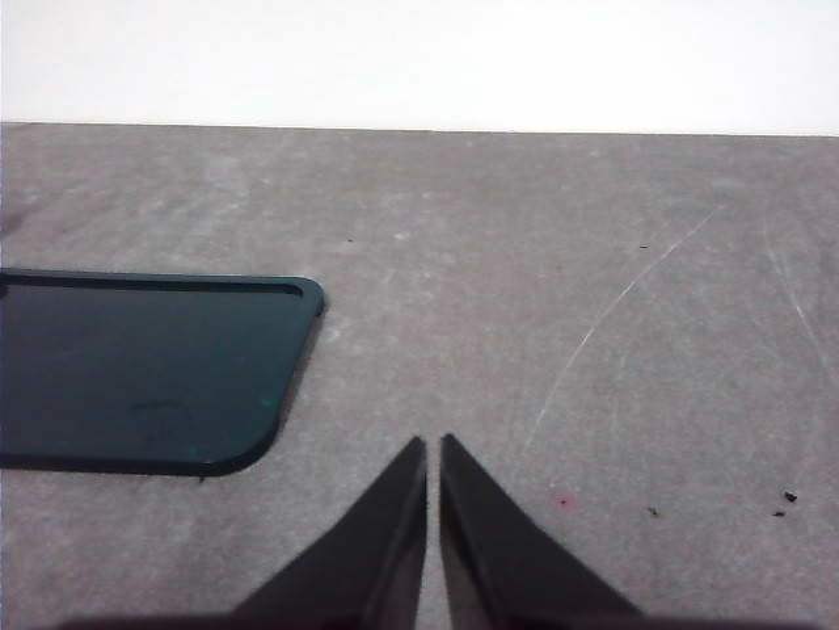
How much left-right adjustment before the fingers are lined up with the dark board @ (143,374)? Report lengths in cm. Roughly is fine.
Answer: left by 15
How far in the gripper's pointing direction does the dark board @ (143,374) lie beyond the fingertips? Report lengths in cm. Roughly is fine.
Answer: 18
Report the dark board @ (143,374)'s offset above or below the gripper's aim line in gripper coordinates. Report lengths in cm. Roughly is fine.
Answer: down by 7
